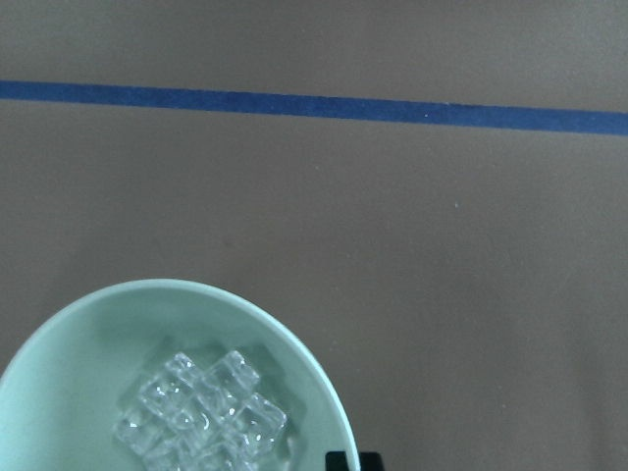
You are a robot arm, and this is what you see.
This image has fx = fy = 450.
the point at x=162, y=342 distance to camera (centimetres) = 19
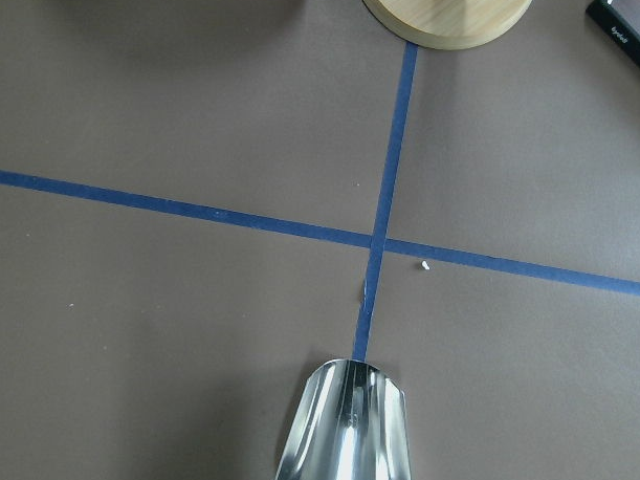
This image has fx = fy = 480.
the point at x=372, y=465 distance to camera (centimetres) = 33
